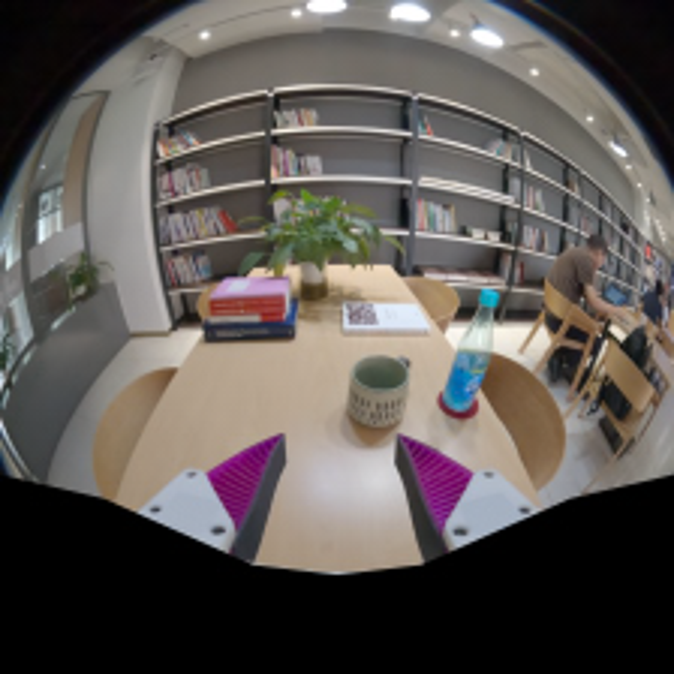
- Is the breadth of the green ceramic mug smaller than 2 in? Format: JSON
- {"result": false}
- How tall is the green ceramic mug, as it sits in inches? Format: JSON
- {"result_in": 3.6}
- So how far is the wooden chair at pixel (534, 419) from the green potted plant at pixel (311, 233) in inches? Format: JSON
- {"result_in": 30.8}
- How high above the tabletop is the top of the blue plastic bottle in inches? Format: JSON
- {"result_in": 8.8}
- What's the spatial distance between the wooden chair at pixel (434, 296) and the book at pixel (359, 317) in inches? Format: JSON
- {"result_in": 21.9}
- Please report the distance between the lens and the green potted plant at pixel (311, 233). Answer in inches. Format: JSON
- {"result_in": 28.0}
